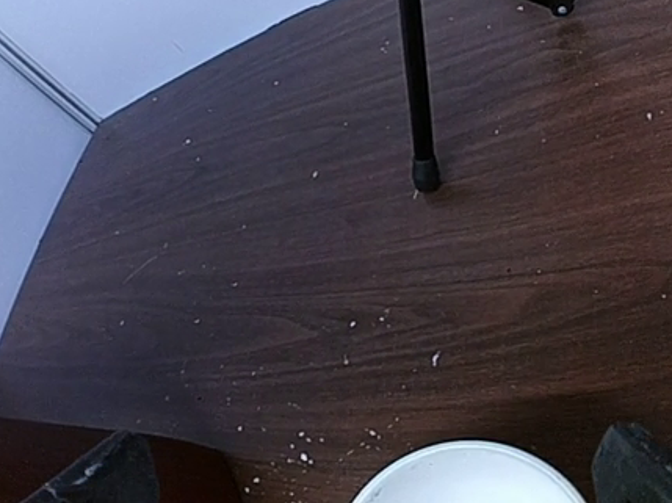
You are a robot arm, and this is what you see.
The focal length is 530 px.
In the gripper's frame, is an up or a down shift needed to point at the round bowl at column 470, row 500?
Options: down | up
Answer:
down
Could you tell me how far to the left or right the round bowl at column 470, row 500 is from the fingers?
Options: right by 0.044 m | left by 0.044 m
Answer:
right by 0.044 m
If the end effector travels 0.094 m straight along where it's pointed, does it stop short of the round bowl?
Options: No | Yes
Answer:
No
